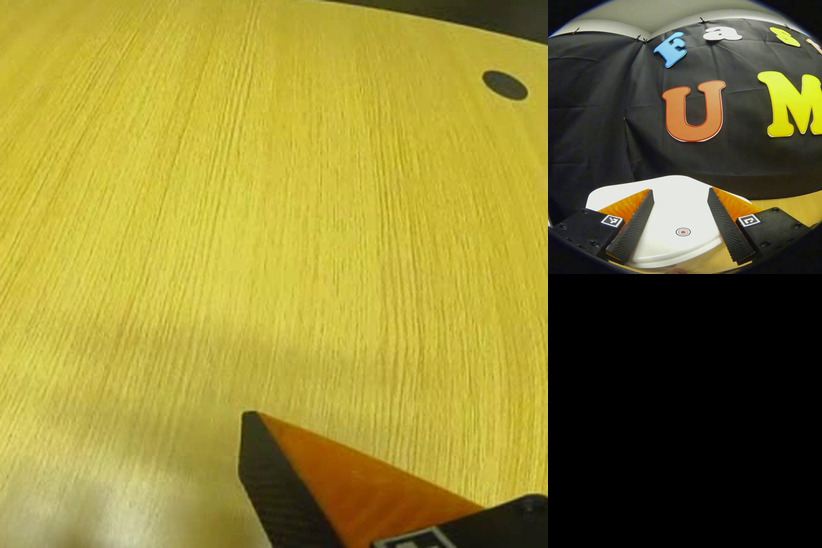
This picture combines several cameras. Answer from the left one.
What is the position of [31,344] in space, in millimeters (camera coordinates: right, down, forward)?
(-130, 48, 269)

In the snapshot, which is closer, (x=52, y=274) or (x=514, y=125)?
(x=52, y=274)

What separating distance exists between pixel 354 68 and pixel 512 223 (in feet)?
0.74

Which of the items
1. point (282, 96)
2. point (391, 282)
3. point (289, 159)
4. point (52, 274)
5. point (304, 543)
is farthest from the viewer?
point (282, 96)

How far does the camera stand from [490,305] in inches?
13.00

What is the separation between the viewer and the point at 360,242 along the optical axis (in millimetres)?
346

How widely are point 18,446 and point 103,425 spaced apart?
4.6 cm

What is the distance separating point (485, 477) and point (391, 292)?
5.66 inches

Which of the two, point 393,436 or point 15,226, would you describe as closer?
point 393,436

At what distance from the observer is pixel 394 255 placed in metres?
0.34

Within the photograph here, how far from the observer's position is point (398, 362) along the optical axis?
29.9cm

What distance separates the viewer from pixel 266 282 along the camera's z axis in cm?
31.7

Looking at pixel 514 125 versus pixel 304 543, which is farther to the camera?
pixel 514 125

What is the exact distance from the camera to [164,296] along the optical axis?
11.87 inches

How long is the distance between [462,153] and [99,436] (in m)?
0.36

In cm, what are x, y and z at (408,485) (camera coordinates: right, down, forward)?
(3.6, 5.9, 11.8)

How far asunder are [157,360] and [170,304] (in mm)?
40

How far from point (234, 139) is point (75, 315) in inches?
7.64

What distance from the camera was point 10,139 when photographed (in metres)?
0.35

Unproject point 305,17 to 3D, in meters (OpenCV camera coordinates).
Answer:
(0.051, -0.309, 0.514)

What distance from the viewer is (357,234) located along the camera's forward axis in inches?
13.74

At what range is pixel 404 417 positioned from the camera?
28.1 centimetres

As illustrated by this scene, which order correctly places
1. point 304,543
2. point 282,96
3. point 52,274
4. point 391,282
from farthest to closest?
point 282,96 → point 391,282 → point 52,274 → point 304,543
